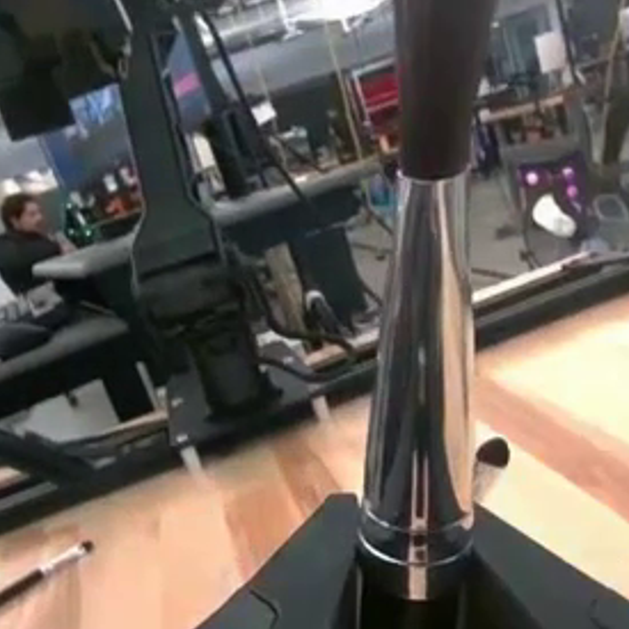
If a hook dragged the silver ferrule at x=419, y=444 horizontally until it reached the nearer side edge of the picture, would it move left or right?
right

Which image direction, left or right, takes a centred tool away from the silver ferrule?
left

